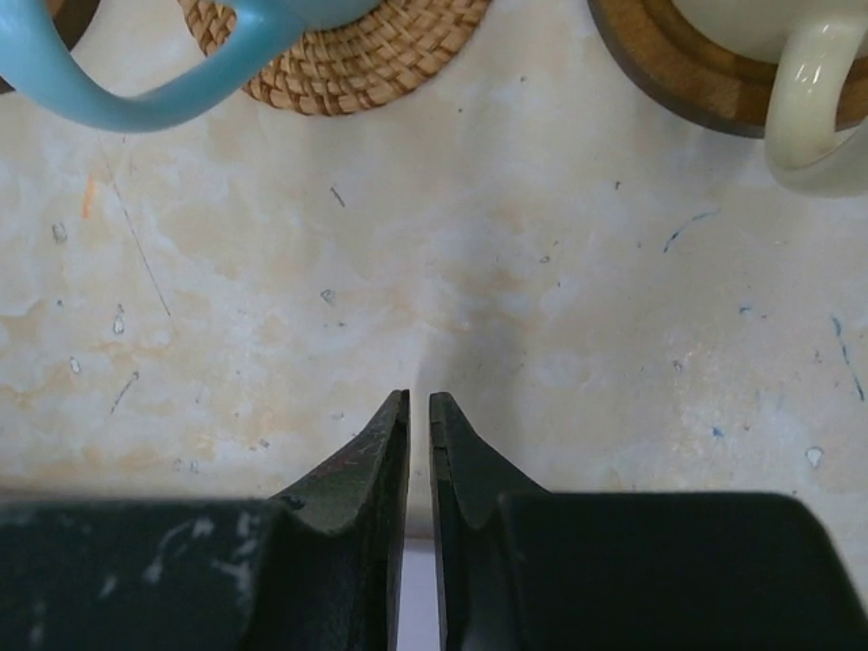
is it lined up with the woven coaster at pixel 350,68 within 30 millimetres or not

no

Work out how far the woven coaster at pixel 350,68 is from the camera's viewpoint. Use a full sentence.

Looking through the camera, the woven coaster at pixel 350,68 is about 156 millimetres away.

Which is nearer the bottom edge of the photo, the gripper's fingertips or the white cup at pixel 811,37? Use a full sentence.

The gripper's fingertips are closer to the bottom edge than the white cup at pixel 811,37.

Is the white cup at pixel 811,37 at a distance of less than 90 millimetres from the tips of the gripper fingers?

no

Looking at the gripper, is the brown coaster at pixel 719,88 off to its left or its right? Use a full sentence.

The side of the gripper that the brown coaster at pixel 719,88 is on is the right.

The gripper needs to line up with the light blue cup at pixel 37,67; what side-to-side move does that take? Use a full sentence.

The horizontal offset in the image from the tool tip to the light blue cup at pixel 37,67 is 52 millimetres left.

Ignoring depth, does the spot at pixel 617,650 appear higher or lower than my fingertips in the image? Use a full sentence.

The spot at pixel 617,650 is lower in the image.

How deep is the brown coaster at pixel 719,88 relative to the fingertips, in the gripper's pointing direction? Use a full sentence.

In the gripper's forward direction, the gap from the tips to the brown coaster at pixel 719,88 measures 52 millimetres.

